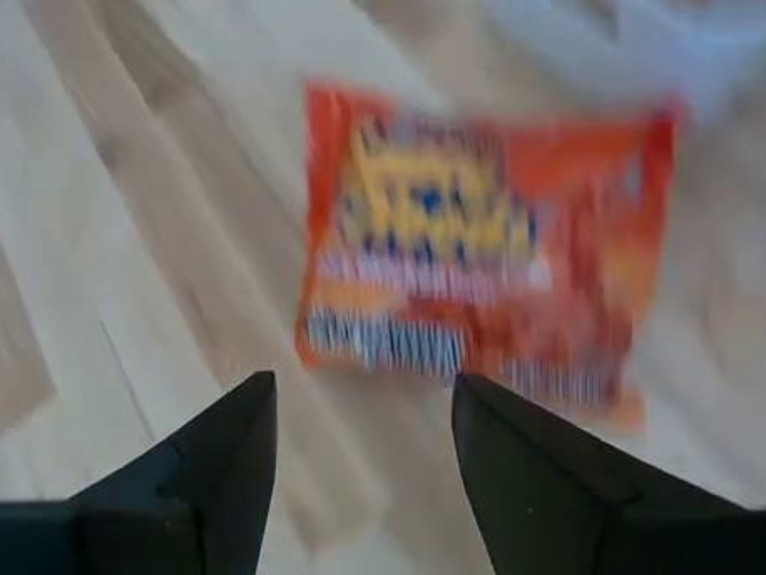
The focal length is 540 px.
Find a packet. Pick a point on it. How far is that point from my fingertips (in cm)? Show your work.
Where the fingertips would meet: pixel (370, 395), depth ~ 10.9 cm
Packet: pixel (485, 219), depth ~ 19.7 cm
Forward = object depth - fingertip depth = 19.7 - 10.9 = 8.8 cm
Right of the fingertips ~ 5.1 cm
Down from the fingertips ~ -4.9 cm
Distance = sqrt(forward**2 + right**2 + down**2) = sqrt(8.8**2 + 5.1**2 + (-4.9)**2) = 11.3 cm
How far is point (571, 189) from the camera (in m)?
0.191
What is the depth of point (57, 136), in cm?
35.6
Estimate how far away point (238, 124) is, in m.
0.309
